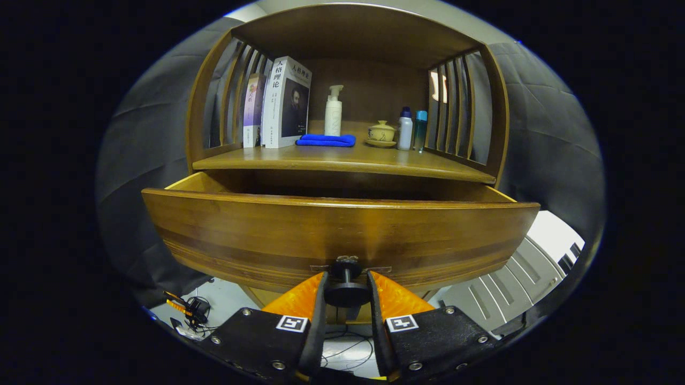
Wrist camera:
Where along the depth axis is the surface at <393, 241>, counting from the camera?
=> ~0.132 m
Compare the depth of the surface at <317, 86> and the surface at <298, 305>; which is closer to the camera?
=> the surface at <298, 305>
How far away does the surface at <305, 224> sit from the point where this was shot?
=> ~0.124 m
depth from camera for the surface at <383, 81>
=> ~0.441 m
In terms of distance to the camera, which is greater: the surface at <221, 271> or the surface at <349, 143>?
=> the surface at <349, 143>
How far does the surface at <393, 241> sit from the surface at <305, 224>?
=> ~0.070 m
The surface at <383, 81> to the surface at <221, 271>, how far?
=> ~0.675 m
